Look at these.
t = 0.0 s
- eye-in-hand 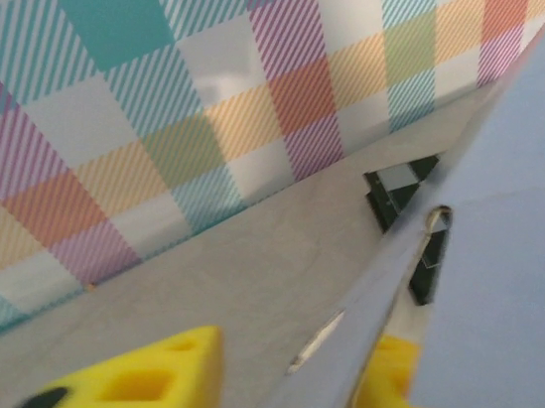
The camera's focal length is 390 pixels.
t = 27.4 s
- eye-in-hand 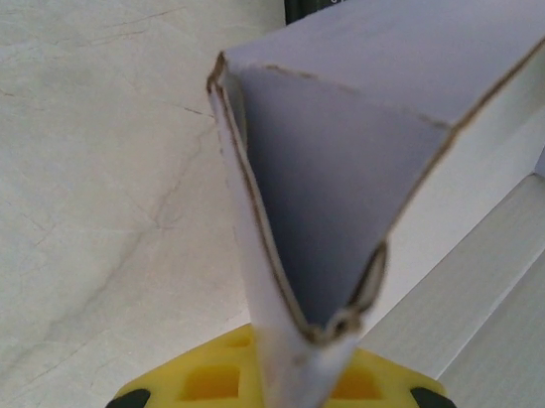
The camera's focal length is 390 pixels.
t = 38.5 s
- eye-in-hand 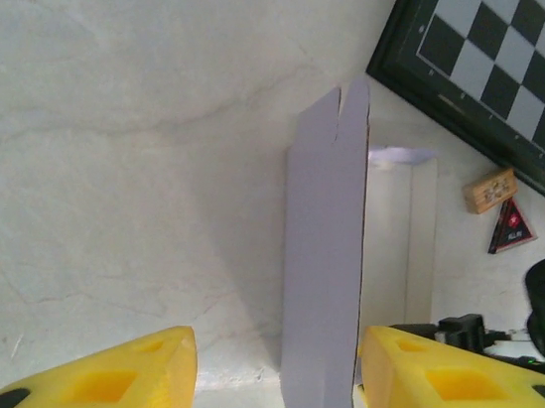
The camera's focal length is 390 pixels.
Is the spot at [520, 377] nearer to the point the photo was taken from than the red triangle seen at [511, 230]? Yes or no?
Yes

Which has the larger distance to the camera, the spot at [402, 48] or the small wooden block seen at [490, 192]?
The small wooden block seen at [490, 192]

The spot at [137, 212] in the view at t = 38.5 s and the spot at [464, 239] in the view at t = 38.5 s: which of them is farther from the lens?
The spot at [464, 239] in the view at t = 38.5 s

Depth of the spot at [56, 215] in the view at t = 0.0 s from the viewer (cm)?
48.9 cm

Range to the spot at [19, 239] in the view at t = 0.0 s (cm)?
48.8 cm

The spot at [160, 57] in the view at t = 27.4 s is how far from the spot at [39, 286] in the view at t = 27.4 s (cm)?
13.7 cm

